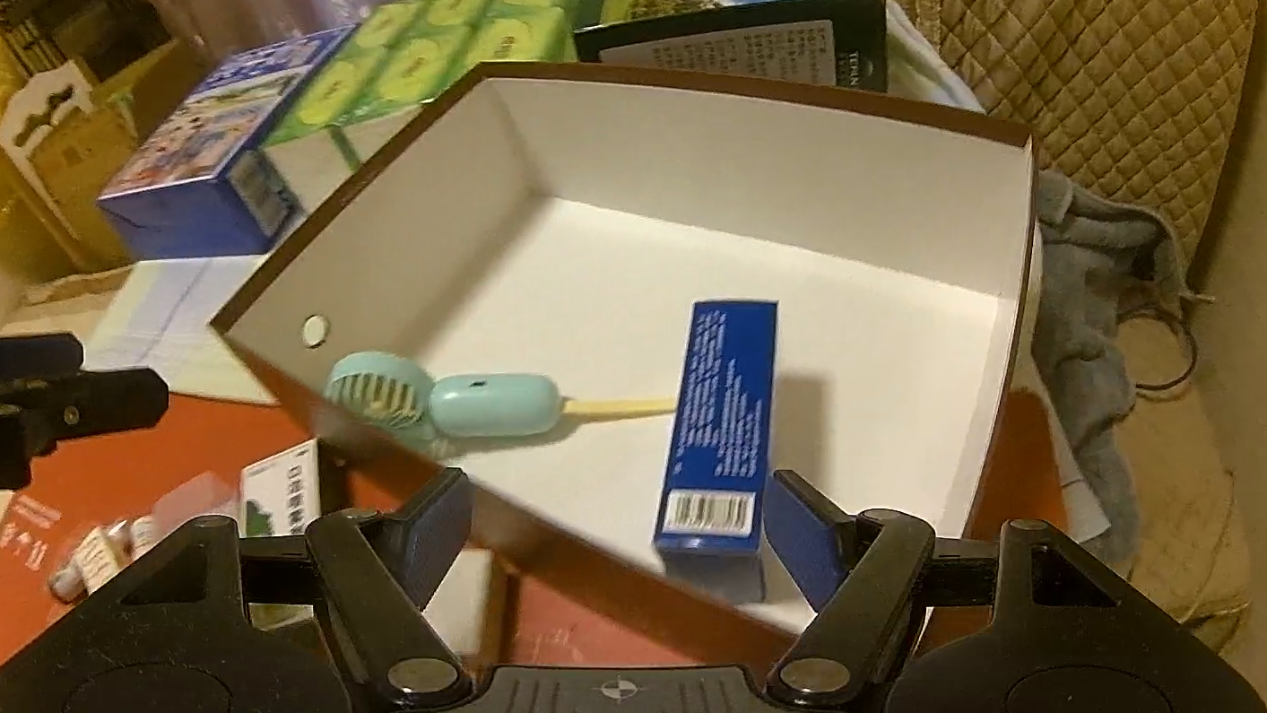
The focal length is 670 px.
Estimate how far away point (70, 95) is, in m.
1.174
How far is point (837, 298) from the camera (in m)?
0.368
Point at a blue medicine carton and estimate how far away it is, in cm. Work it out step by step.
Location: (716, 472)
Edge pixels: (670, 447), (768, 452)
Size in pixels = sqrt((768 - 670)^2 + (452 - 447)^2) = 98 px
True size: about 3.8 cm
Distance from the camera = focal length * true size / size in pixels = 670 * 3.8 / 98 = 26.0 cm
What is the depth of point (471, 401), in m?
0.334
